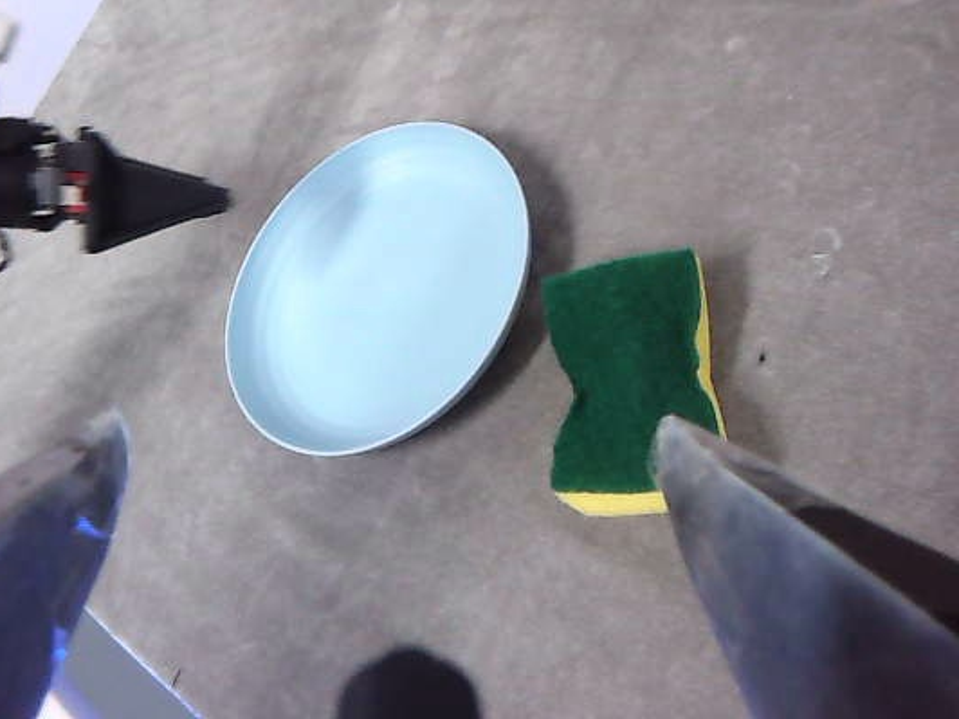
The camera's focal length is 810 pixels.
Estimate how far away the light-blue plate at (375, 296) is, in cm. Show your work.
True span ≈ 19.5 cm
Opposite edges: (250, 419), (506, 163)
Span in the image = √((506 - 250)² + (419 - 163)²) = 362 px
Depth = focal length × true span / span in the image = 810 × 19.5 / 362 = 43.6 cm
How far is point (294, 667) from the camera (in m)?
0.39
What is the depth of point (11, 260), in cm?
73.7
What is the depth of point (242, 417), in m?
0.49
